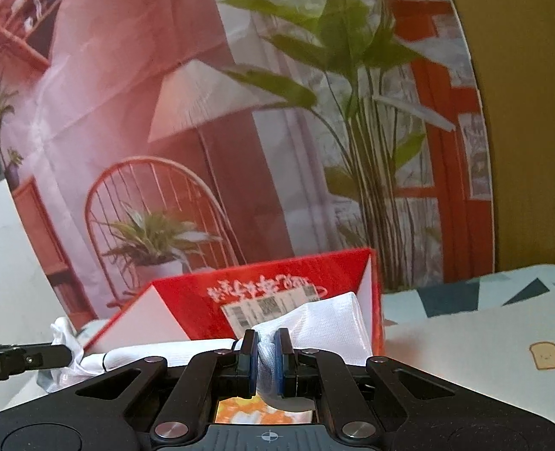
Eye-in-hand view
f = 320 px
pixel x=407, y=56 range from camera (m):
0.43
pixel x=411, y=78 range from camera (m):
0.44
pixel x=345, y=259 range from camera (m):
0.33
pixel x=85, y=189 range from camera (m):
0.68
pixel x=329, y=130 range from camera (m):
0.51
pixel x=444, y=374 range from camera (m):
0.28
